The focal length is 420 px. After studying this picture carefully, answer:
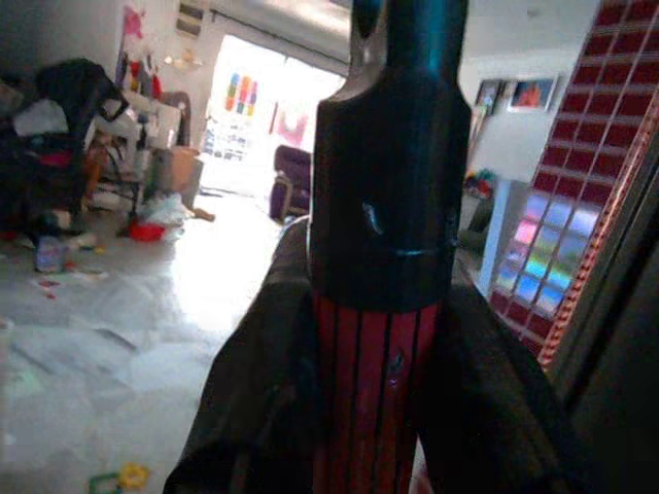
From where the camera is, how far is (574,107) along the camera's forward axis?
788 mm

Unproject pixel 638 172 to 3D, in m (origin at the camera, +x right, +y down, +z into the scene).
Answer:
(0.501, -0.119, 0.693)

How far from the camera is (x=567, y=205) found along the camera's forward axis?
77.4 centimetres

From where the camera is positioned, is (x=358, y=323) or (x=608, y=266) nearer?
(x=358, y=323)

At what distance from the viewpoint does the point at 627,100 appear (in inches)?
27.96

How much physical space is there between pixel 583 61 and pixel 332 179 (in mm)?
921

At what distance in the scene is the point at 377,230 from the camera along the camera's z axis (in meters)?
0.06

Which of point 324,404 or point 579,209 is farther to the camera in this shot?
point 579,209

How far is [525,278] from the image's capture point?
0.82 m

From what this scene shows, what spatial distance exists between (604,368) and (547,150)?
423mm

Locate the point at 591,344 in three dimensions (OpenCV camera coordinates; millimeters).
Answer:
(460, 178, 753)

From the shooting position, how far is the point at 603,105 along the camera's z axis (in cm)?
74.3

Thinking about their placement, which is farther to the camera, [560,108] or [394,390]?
[560,108]

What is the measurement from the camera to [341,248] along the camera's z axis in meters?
0.06

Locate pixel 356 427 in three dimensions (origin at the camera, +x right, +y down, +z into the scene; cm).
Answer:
(0.4, 3.1, 7.2)

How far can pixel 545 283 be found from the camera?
78.3cm

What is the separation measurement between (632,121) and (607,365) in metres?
0.43

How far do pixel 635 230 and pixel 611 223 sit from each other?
39 millimetres

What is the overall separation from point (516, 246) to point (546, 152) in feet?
0.63

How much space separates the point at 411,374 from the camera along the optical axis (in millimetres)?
67

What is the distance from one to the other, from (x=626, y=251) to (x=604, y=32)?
39.4cm
